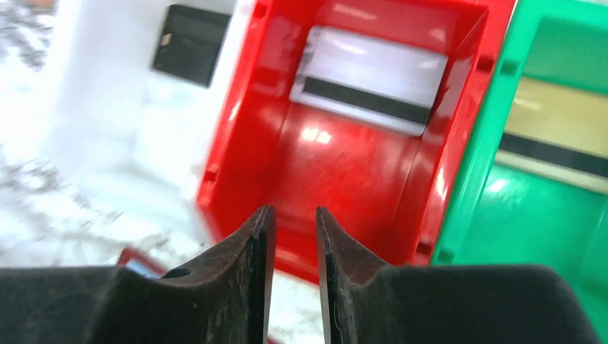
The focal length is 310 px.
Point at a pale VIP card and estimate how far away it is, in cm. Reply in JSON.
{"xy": [368, 78], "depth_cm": 20.6}
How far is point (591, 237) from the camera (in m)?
0.194
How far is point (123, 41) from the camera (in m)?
0.234
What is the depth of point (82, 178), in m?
0.221
